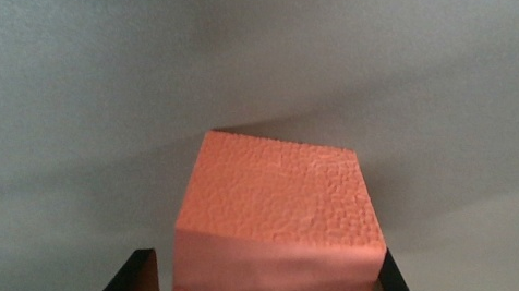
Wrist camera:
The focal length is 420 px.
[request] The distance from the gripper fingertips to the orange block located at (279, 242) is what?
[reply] 2.0 inches
